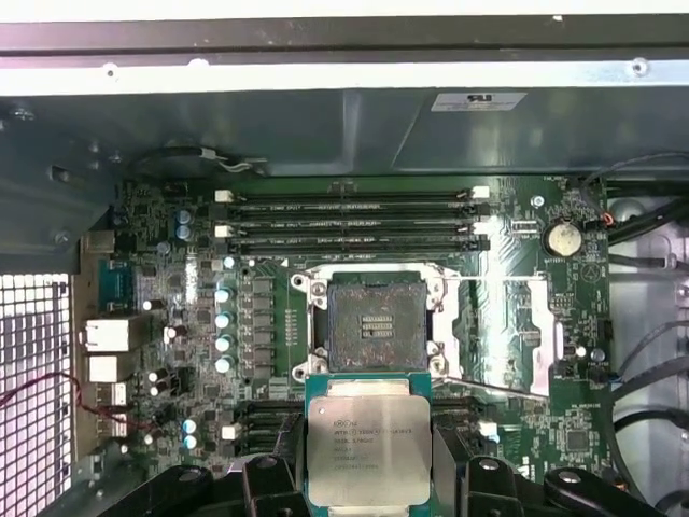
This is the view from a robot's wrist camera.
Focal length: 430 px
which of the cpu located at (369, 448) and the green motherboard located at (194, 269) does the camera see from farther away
The green motherboard.
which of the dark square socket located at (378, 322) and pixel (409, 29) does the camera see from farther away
The dark square socket located at (378, 322).
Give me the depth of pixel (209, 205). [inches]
10.2 in.
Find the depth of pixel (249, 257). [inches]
10.2 in.
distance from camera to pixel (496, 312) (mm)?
260 mm.
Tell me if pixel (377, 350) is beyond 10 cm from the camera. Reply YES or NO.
YES.
